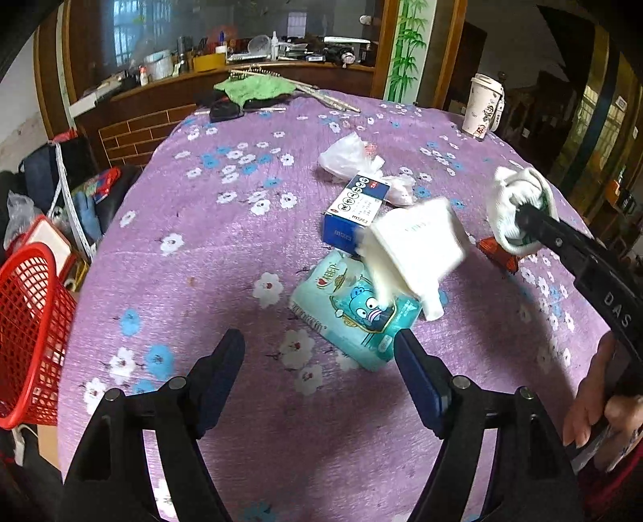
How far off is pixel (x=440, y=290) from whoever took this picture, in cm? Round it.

19

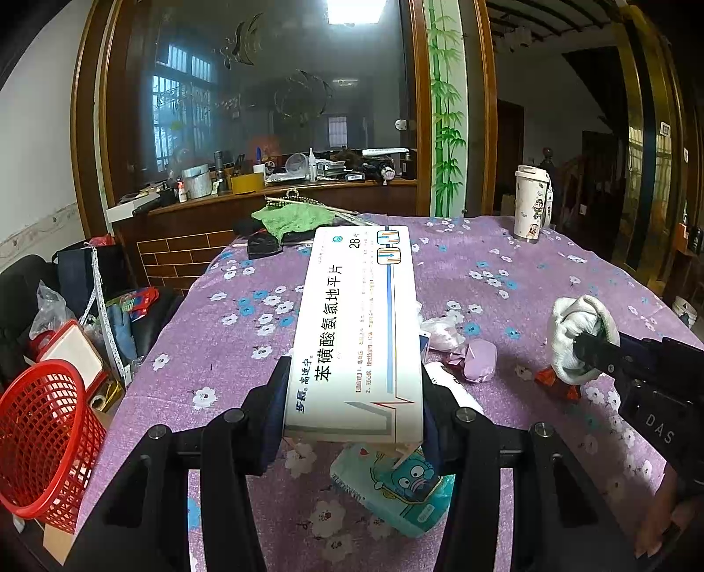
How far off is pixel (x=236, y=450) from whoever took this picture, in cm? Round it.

6

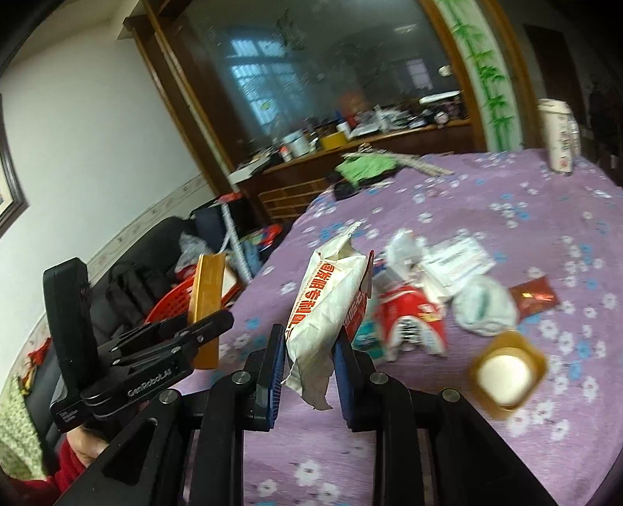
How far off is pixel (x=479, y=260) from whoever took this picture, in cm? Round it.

24

